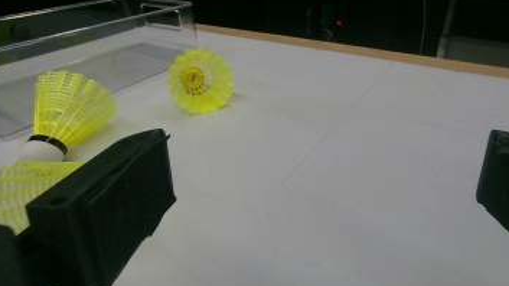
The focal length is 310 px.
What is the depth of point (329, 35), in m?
1.91
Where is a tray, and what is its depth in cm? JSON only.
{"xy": [114, 39], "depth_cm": 33.9}
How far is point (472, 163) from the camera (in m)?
0.25
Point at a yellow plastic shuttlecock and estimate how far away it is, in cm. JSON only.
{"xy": [202, 81], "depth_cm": 32.4}
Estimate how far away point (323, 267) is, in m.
0.17
